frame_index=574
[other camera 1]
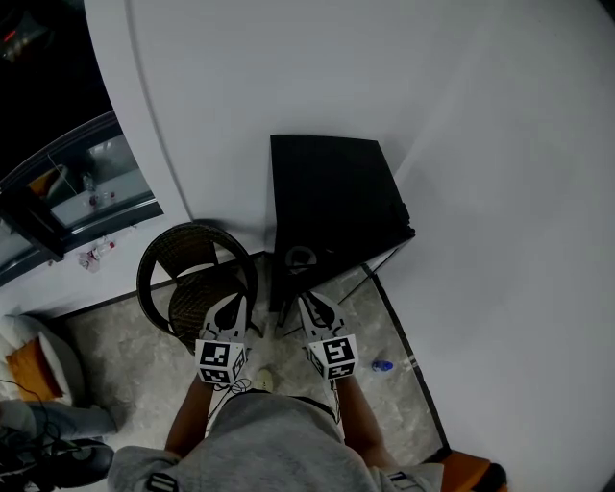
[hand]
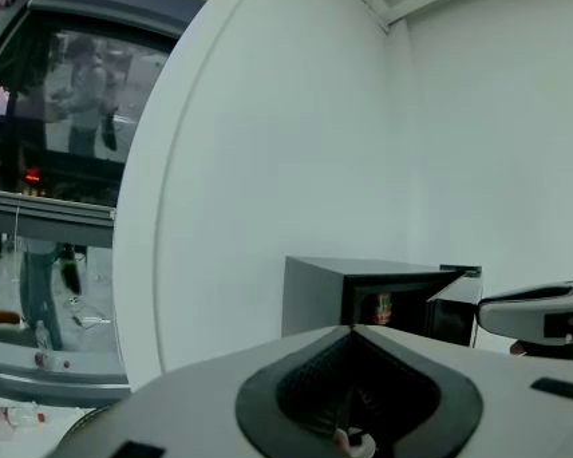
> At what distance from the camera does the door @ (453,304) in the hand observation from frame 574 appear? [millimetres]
Maybe 139 mm.
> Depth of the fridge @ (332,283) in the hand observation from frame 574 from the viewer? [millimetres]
That's 315 mm.
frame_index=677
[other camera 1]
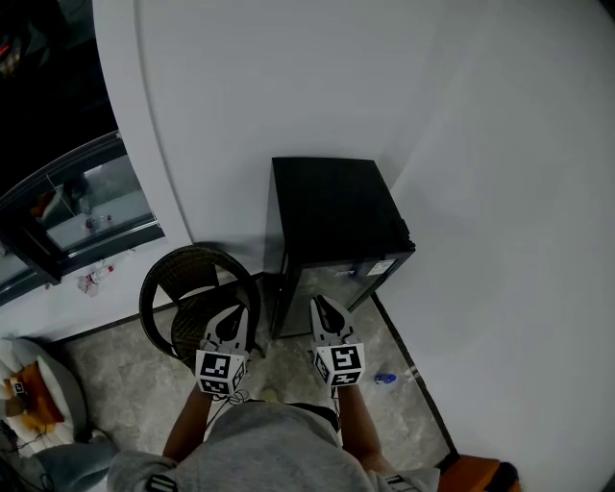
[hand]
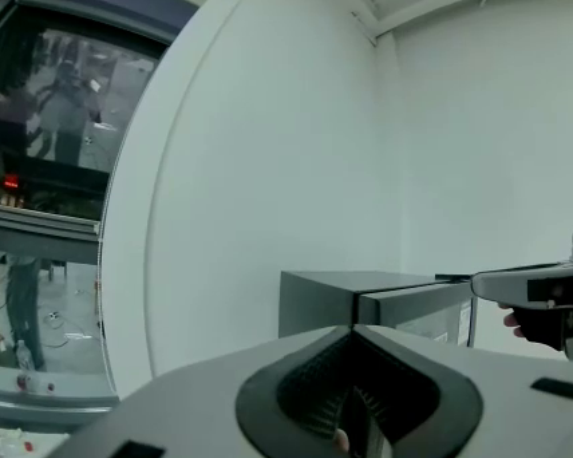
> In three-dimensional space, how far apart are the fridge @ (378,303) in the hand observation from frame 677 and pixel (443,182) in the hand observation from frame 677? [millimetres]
Straight line: 838 mm.
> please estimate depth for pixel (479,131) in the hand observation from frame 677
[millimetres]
Pixel (479,131) in the hand observation from frame 677 sits about 580 mm away.
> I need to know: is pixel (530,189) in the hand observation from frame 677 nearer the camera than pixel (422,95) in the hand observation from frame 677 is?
yes
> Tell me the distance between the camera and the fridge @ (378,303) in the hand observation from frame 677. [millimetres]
234 mm or so.
